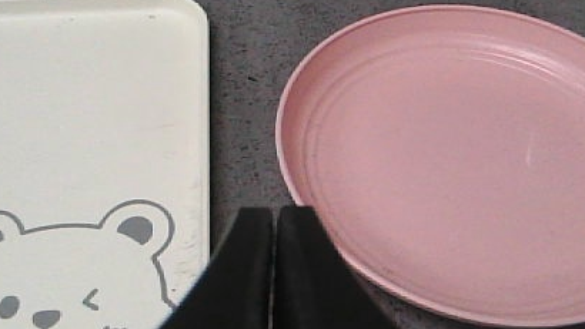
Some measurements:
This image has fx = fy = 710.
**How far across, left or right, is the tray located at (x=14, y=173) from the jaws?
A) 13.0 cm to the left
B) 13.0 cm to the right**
A

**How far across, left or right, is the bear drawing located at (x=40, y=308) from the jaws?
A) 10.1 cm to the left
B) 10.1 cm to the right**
A

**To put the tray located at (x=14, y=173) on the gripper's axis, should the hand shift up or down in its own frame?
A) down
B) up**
A

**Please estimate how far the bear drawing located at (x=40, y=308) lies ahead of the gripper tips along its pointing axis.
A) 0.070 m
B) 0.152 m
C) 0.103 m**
B

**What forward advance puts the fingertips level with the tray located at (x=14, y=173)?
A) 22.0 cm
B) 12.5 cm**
A

